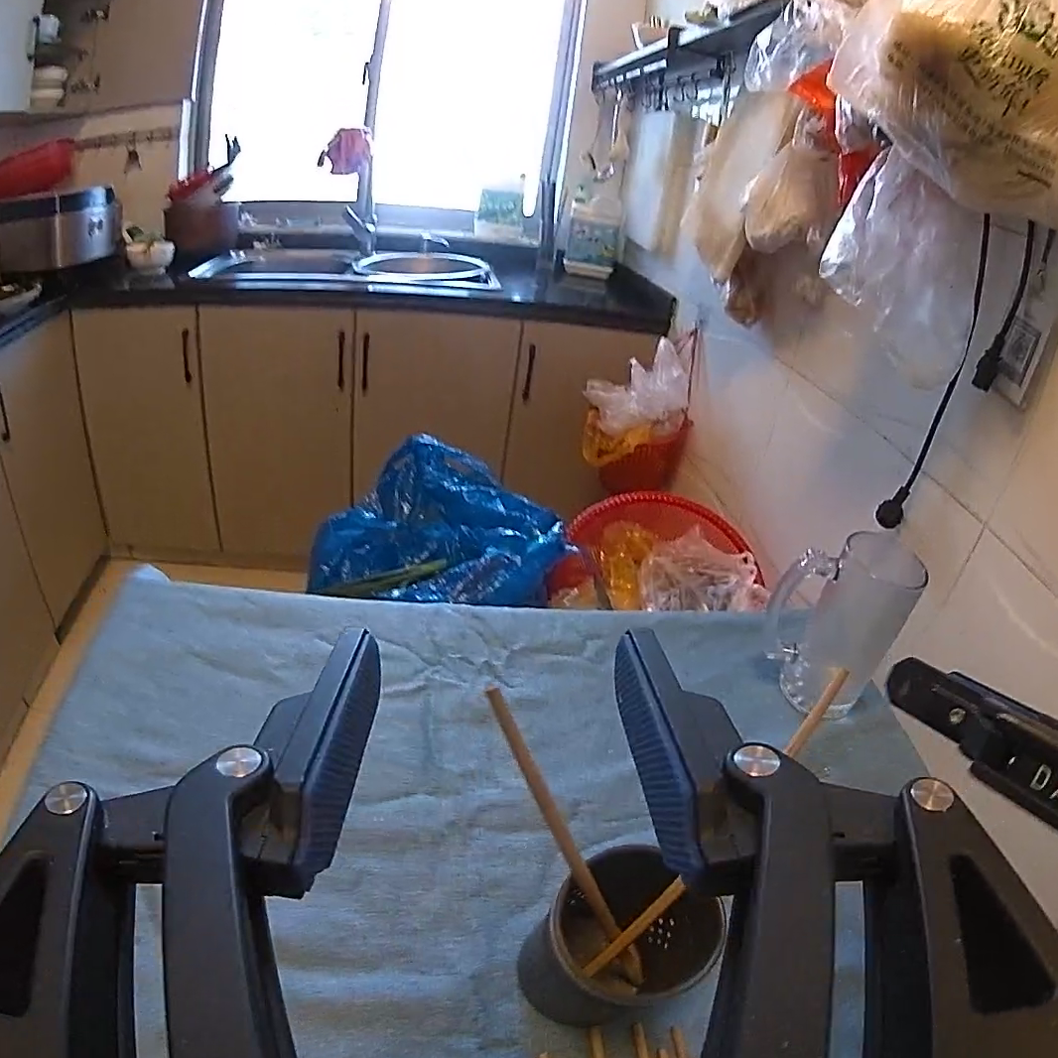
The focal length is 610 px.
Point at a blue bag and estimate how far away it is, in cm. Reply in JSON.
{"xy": [435, 533], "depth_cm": 85.5}
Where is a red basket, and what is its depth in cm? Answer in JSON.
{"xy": [658, 544], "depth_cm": 95.9}
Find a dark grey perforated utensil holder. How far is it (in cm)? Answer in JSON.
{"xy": [564, 970], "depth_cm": 20.2}
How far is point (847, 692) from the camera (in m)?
0.46
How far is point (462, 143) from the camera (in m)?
1.67
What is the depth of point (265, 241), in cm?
164.3
